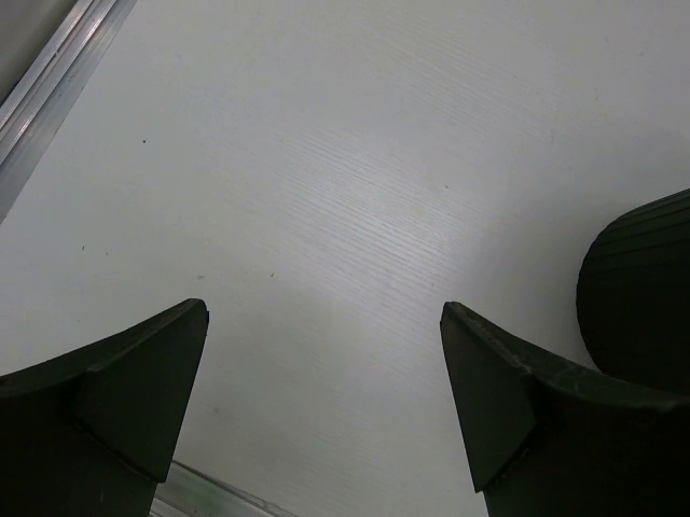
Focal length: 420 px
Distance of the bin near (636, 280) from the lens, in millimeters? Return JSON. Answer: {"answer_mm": 299}
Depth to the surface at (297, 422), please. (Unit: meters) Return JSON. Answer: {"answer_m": 0.334}
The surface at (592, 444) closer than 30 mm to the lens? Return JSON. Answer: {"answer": false}
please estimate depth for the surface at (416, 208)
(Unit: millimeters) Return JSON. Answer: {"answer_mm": 359}
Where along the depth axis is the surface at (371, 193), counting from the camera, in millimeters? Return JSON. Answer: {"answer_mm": 356}
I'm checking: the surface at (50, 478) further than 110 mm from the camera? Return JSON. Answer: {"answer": false}
